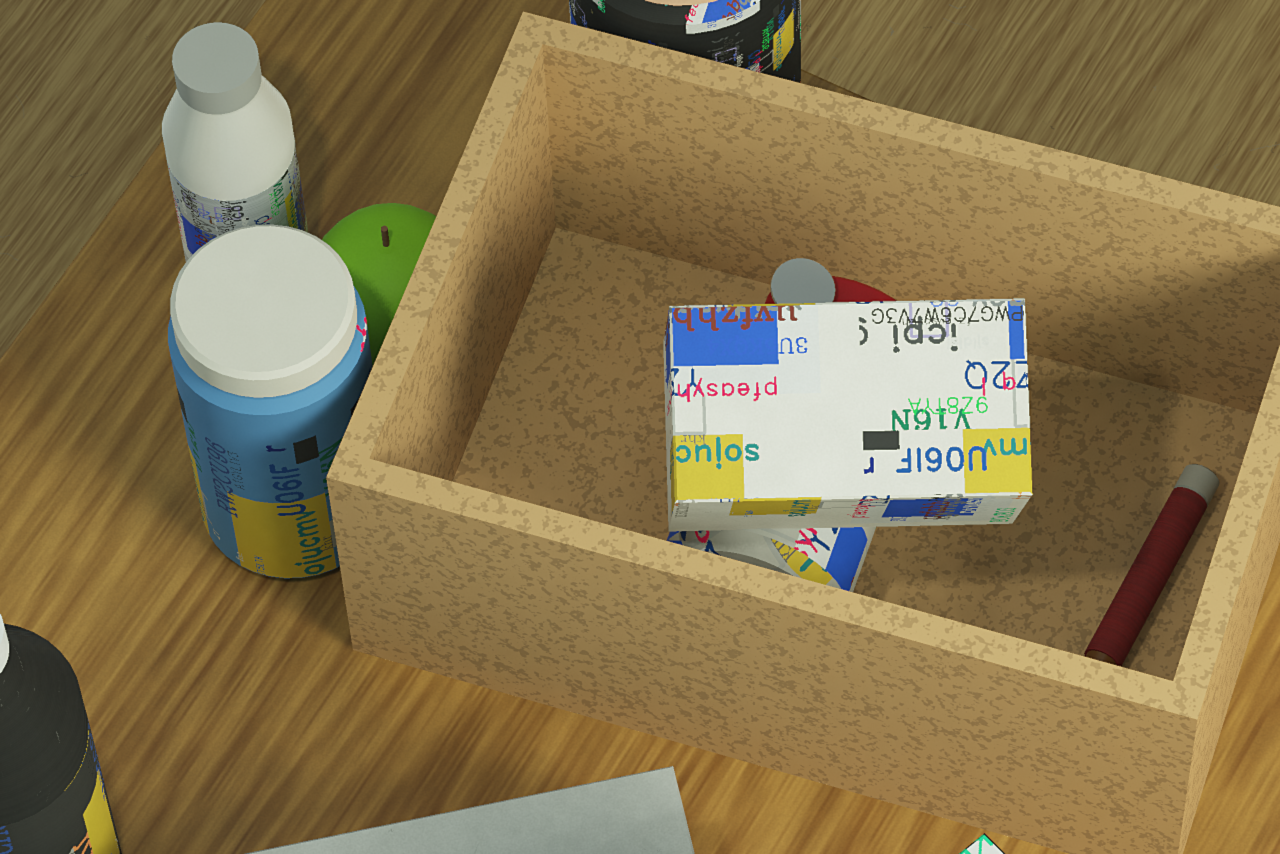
Prompt: The bottle located at (228, 140): how wide? Answer in m. Use a full sentence.
Response: For the bottle located at (228, 140), the width is 0.05 m.

Prompt: The jar located at (268, 390): how wide? Answer in m. Use a full sentence.
Response: For the jar located at (268, 390), the width is 0.06 m.

Prompt: The box located at (846, 414) — how long is it? Answer in m. Use a full sentence.
Response: Lengthwise, the box located at (846, 414) comes in at around 0.12 m.

